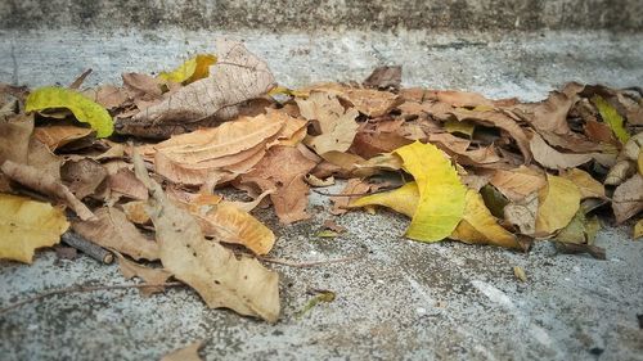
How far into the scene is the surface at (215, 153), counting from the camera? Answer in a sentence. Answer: Seen from the camera, the surface at (215, 153) lies at a depth of 66.0 centimetres.
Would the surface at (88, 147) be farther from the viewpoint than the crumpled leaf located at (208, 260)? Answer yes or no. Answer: yes
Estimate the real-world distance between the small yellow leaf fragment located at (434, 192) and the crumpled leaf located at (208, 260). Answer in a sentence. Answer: A string stretched from the small yellow leaf fragment located at (434, 192) to the crumpled leaf located at (208, 260) would measure 15.5 centimetres.
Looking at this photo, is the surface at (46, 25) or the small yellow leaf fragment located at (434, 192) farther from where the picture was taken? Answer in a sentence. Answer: Ranking the surface at (46, 25) and the small yellow leaf fragment located at (434, 192) by depth, the farther comes out as the surface at (46, 25).
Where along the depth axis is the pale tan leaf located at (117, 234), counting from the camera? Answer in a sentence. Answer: Along the camera's viewing axis, the pale tan leaf located at (117, 234) is 58.4 centimetres out.
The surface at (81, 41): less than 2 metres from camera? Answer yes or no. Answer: yes
